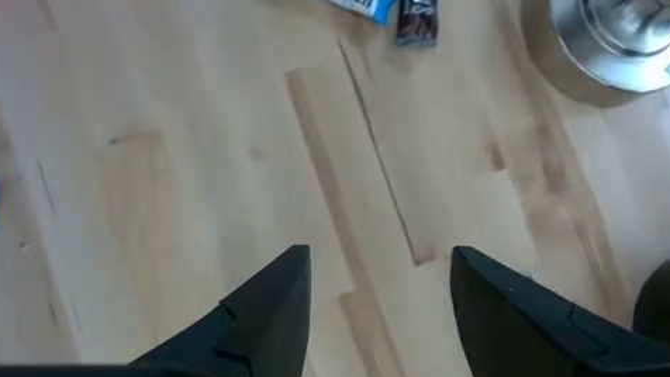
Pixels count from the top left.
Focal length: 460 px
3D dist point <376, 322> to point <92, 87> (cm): 24
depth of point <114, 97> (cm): 30
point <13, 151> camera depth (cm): 29
